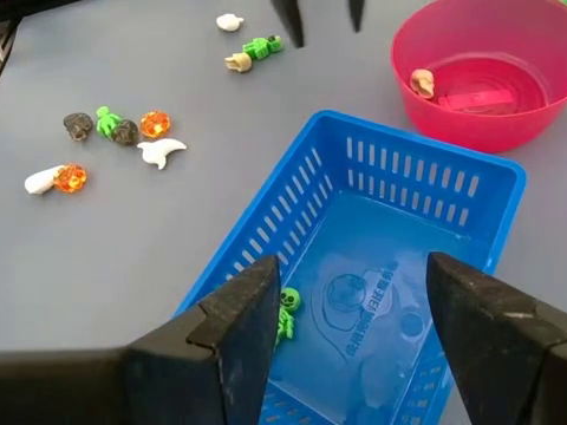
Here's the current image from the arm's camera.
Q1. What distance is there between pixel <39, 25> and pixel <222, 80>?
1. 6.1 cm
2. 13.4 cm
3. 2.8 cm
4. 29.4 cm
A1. 4

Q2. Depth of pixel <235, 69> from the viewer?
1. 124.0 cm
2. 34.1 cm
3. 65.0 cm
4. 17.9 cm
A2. 2

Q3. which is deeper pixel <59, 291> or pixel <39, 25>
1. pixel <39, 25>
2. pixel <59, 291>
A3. 1

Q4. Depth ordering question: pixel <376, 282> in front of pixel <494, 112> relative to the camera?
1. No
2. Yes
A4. 2

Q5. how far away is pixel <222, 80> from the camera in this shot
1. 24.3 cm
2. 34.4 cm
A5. 2

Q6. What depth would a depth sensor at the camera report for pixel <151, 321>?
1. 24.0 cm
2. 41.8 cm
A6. 1

